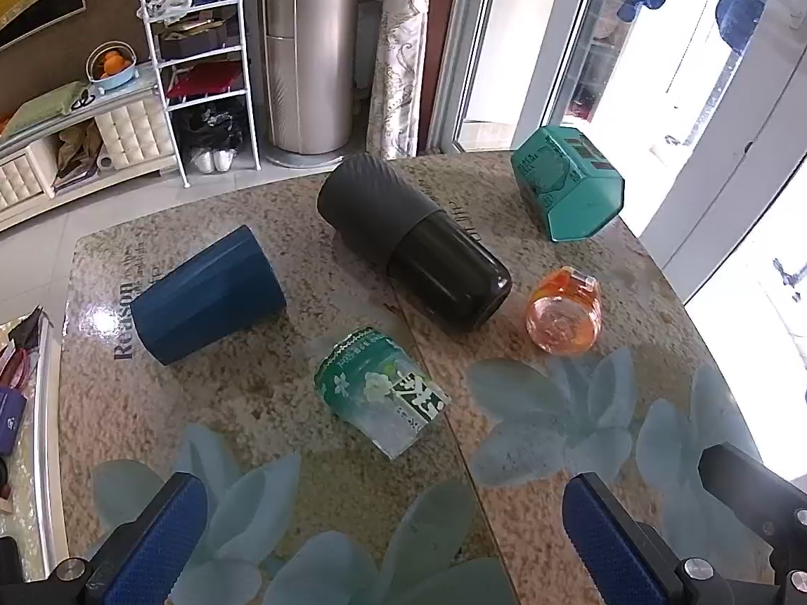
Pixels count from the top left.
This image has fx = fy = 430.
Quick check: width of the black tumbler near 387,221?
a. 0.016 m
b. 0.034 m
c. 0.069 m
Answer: c
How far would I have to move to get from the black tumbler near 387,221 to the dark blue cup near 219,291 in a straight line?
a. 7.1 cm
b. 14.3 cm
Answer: b
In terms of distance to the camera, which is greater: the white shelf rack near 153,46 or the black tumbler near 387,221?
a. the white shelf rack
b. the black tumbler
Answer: a
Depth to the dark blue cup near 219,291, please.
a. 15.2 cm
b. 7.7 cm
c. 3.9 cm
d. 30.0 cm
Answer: d
